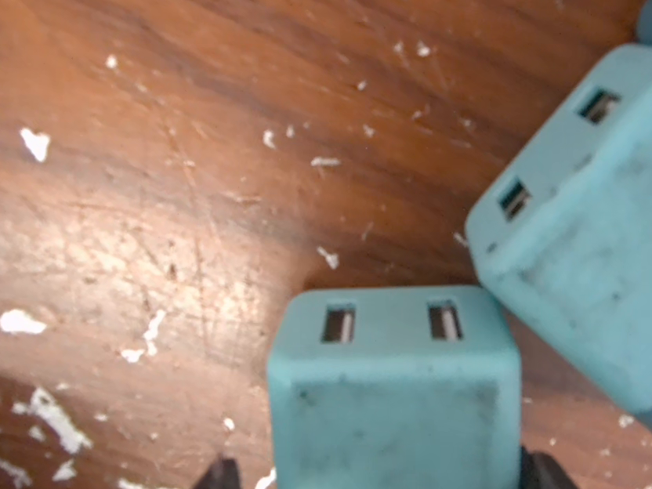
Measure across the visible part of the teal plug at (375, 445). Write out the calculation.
True size ≈ 3.8 cm
Opposite edges: (274, 448), (520, 441)
Size in pixels = sqrt((520 - 274)^2 + (448 - 441)^2) = 246 px
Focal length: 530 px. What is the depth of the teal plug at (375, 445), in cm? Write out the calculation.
Distance = focal length * true size / size in pixels = 530 * 3.8 / 246 = 8.2 cm
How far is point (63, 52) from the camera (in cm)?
9.2
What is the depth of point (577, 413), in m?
0.113
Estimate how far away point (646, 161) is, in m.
0.070
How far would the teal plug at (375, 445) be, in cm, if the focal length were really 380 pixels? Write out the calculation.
Distance = focal length * true size / size in pixels = 380 * 3.8 / 246 = 5.9 cm
